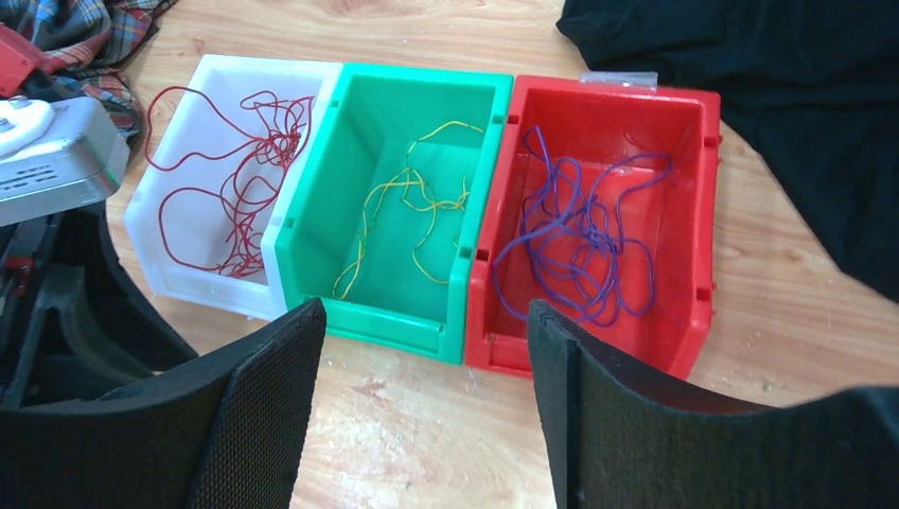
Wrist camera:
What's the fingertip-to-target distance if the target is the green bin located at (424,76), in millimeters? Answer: Distance from the claw tips to the green bin located at (424,76) is estimated at 205 mm.
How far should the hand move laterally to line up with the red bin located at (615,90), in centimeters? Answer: The left/right gap between the gripper fingers and the red bin located at (615,90) measures 10.7 cm right.
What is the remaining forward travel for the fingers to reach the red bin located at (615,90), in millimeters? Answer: Only counting the approach direction, the red bin located at (615,90) is forward of the fingertip plane by 169 mm.
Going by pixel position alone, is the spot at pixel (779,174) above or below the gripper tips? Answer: In the picture, the spot at pixel (779,174) is above the gripper tips.
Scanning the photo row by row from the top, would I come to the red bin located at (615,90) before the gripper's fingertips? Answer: Yes.
